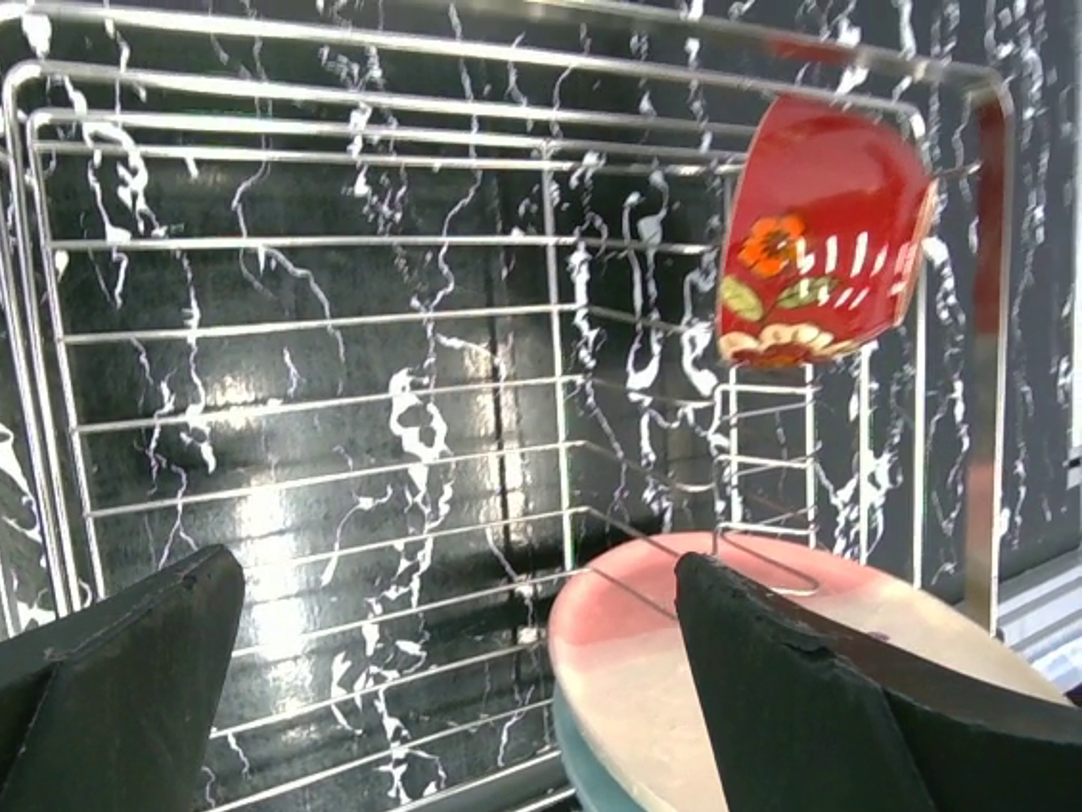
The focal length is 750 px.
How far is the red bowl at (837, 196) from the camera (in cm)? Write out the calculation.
True size ≈ 10.0 cm
Edge pixels: (792, 364), (858, 116)
Size in the image = √((858 - 792)² + (364 - 116)²) = 257 px
Distance = focal length × true size / size in the image = 750 × 10.0 / 257 = 29.2 cm
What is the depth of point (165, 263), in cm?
27.7
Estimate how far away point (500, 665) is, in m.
0.37
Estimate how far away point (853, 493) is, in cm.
47.8
